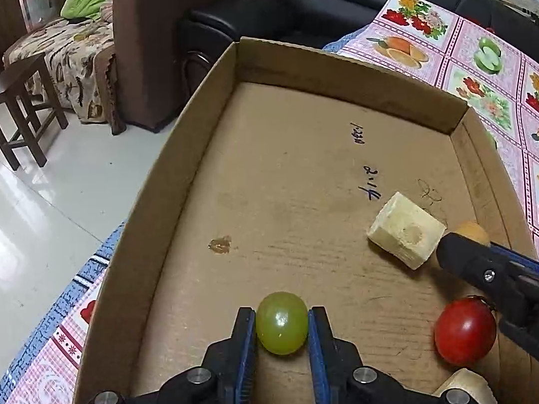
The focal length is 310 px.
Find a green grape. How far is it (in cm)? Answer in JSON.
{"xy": [282, 323], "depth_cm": 11.4}
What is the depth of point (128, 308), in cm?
11.2
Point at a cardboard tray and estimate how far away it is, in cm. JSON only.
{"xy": [156, 190], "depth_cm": 13.0}
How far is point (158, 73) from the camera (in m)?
1.076
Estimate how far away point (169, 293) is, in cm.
13.5
